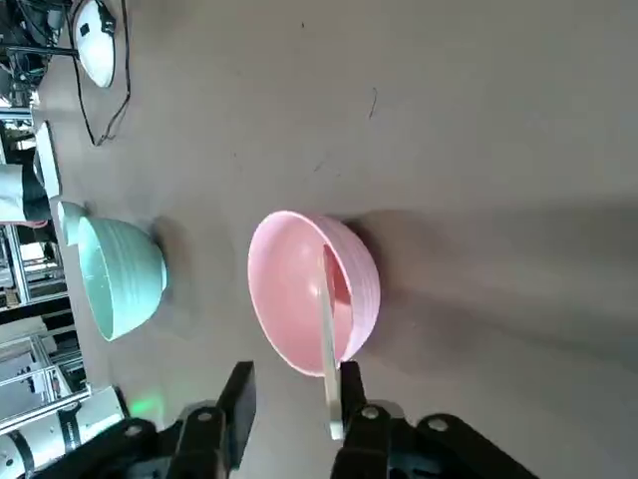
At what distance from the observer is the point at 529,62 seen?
19.1 cm

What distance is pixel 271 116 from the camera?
0.35 meters

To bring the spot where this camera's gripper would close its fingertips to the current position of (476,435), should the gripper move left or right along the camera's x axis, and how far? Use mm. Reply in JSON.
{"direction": "right", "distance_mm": 48}

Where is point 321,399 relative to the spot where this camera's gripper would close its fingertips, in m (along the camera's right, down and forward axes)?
(0.010, 0.099, 0.217)

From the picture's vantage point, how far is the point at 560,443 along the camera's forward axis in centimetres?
21.1

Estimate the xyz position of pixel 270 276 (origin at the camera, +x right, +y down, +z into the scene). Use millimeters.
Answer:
(-42, 30, 325)

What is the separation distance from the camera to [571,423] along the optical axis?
205 millimetres

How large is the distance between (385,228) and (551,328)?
0.12 meters

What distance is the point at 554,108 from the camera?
0.19 metres

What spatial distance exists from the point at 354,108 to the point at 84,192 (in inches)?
38.85

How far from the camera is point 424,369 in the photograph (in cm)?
27.3

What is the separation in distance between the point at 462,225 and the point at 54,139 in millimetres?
1405

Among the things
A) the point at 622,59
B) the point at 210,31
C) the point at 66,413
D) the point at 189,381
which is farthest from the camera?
the point at 66,413

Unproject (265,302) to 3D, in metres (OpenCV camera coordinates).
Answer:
(-0.046, 0.052, 0.323)

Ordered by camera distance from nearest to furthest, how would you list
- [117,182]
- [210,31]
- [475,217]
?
1. [475,217]
2. [210,31]
3. [117,182]

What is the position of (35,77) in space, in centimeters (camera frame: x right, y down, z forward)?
(-91.2, -52.4, 122.7)

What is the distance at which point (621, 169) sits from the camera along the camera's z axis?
17.1cm

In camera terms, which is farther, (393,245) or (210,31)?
(210,31)

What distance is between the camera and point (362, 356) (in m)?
0.32

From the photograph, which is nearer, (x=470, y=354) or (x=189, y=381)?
(x=470, y=354)

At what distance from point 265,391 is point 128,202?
48.6cm

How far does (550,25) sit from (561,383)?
0.596ft

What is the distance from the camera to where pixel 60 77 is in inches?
39.38

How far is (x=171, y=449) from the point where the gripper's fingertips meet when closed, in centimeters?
6.6

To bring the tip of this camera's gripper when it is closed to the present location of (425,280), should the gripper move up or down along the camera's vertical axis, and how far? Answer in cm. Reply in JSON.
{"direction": "up", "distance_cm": 2.8}

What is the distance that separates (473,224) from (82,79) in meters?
0.93

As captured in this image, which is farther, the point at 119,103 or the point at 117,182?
the point at 117,182
